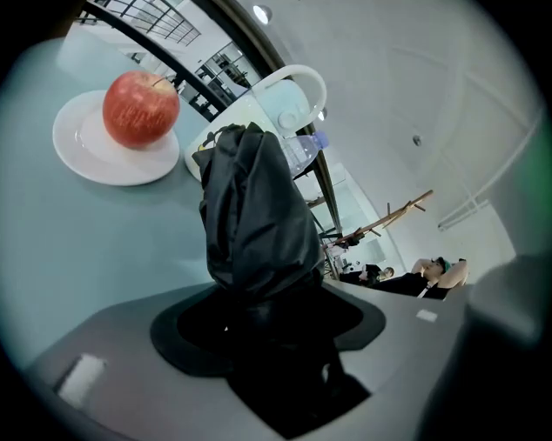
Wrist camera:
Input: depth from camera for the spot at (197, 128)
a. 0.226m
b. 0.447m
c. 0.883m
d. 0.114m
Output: a
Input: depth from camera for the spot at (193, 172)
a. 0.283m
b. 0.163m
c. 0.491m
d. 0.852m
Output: b
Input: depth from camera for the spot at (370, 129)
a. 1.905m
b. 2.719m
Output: b
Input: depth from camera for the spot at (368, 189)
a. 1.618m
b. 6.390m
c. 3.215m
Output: c
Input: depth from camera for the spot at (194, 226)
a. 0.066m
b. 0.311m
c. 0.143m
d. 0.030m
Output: c
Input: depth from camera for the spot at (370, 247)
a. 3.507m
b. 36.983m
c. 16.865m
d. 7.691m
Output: a
